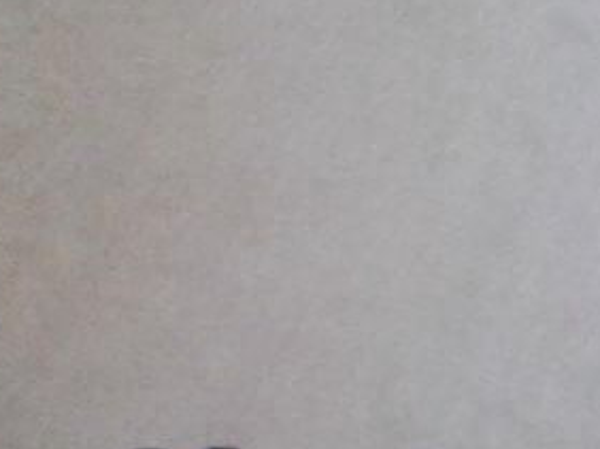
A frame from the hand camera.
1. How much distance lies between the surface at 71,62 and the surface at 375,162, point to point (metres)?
About 0.091 m, straight-line.
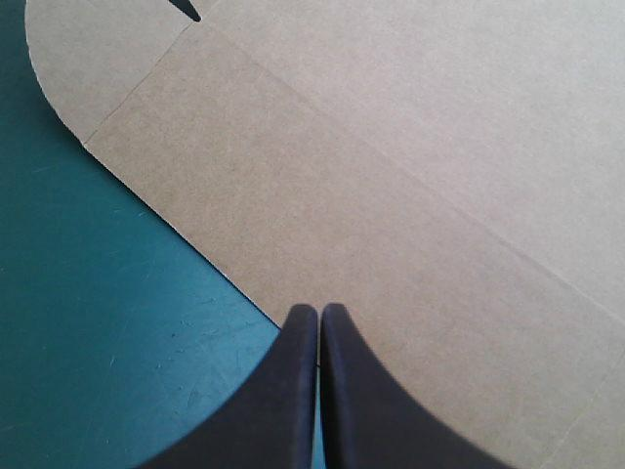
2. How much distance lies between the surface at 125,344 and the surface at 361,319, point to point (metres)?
About 0.115 m, straight-line.
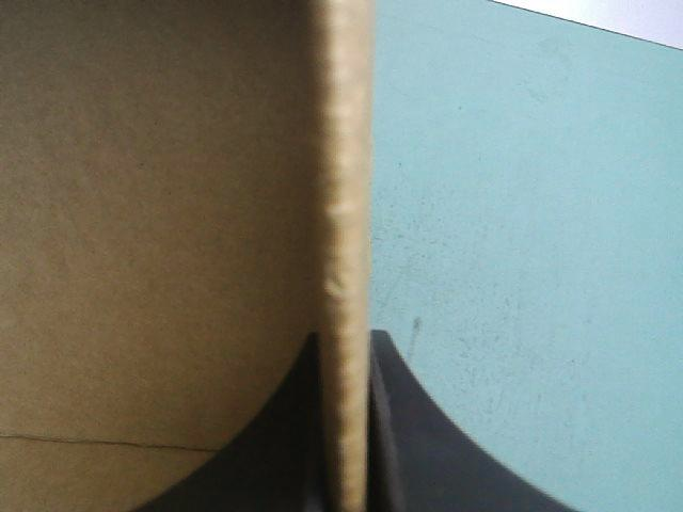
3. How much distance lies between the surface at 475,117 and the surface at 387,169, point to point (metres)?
About 0.104 m, straight-line.
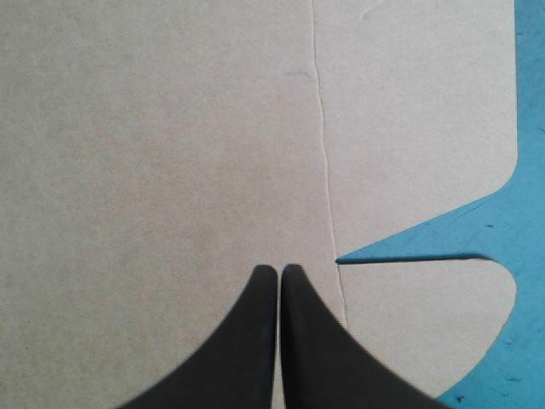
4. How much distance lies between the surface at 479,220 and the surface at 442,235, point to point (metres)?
About 0.020 m, straight-line.
